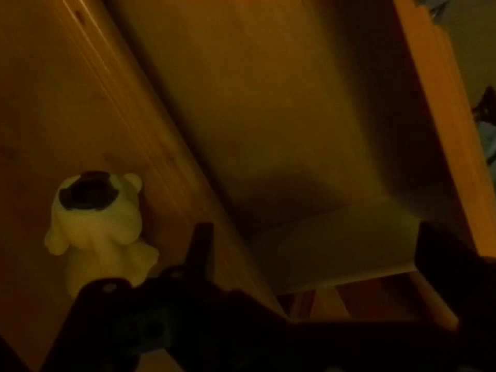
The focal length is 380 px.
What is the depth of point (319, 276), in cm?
30.4
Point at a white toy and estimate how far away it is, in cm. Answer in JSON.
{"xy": [96, 215], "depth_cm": 19.4}
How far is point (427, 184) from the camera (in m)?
0.348
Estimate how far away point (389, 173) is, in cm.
35.3
